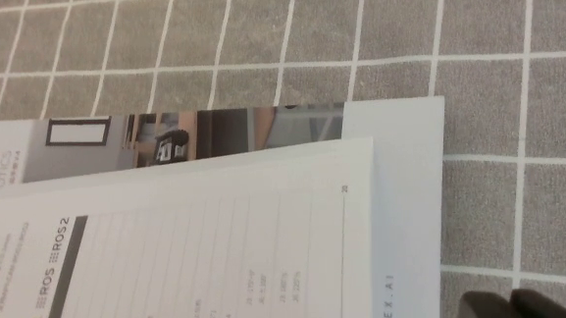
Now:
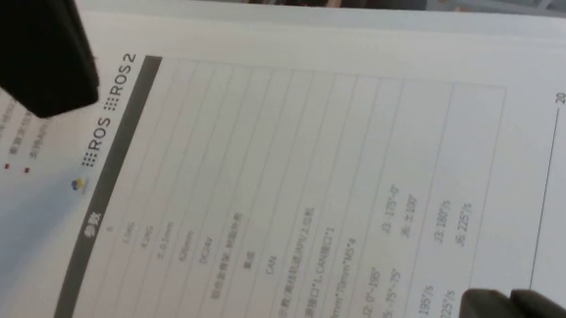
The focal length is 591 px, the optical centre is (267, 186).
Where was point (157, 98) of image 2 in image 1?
[86, 246]
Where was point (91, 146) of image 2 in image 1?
[42, 292]
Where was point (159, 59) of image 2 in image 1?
[85, 217]
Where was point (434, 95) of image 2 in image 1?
[269, 203]
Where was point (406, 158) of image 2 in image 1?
[256, 250]
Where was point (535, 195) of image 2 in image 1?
[338, 256]
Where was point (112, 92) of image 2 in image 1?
[54, 249]
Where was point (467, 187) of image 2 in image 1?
[296, 261]
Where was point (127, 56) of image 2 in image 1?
[62, 220]
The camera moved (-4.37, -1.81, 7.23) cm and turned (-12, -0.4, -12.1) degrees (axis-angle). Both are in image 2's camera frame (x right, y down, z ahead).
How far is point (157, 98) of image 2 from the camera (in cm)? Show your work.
Match in image 1: (86, 246)
Lens distortion: small
With the camera's turn undone = (86, 246) rotated by (12, 0.4, 12.1) degrees = (94, 83)
Disparity in x = 94 − 157 = -63 px
Pixels from centre = 94 − 267 = -173 px
Depth = (focal length × move right − pixels from centre × move ahead) ÷ disparity = (591 × (-4.37) − (-173) × 7.23) ÷ (-63) = (-2582.67 − (-1250.79)) ÷ (-63) = -1331.88 ÷ (-63) = 21.1 cm
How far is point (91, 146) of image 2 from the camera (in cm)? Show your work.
Match in image 1: (42, 292)
Lens distortion: small
With the camera's turn undone = (42, 292) rotated by (12, 0.4, 12.1) degrees = (44, 119)
Disparity in x = 44 − 91 = -47 px
Pixels from centre = 44 − 267 = -223 px
Depth = (focal length × move right − pixels from centre × move ahead) ÷ disparity = (591 × (-4.37) − (-223) × 7.23) ÷ (-47) = (-2582.67 − (-1612.29)) ÷ (-47) = -970.38 ÷ (-47) = 20.6 cm
